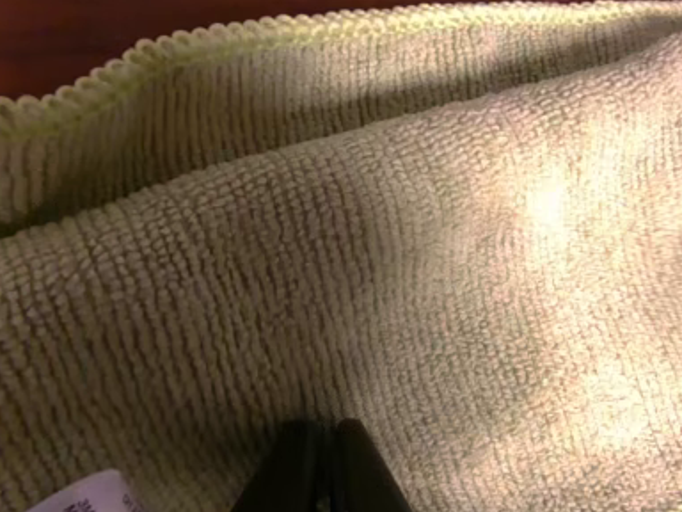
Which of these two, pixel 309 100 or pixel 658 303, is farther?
pixel 658 303

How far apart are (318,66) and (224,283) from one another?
43 millimetres

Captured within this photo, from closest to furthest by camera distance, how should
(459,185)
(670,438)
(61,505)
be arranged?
(61,505)
(459,185)
(670,438)

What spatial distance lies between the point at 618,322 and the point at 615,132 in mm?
38

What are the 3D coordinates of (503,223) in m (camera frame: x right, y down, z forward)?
(0.030, -0.006, 0.106)

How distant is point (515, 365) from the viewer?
0.107 meters

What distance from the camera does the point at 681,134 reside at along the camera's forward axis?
0.125 meters

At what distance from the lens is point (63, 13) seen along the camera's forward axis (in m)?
0.090

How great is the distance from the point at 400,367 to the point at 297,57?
0.057 meters

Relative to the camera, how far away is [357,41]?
4.12 inches

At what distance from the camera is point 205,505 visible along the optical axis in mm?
89

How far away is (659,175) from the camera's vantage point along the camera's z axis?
12.3cm

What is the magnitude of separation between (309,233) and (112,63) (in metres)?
0.040

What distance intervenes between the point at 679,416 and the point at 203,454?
98 millimetres

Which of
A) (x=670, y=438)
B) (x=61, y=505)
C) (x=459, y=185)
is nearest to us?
(x=61, y=505)

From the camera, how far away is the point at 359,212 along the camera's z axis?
0.306 ft

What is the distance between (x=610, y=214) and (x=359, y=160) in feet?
0.187

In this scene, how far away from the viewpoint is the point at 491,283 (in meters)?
0.106

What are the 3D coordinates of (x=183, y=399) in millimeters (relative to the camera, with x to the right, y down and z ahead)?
(-24, 22, 86)

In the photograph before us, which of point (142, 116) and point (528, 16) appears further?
point (528, 16)

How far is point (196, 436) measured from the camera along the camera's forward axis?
88 millimetres

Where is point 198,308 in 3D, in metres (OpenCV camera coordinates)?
(-0.021, 0.008, 0.086)

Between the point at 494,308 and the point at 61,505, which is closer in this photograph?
the point at 61,505
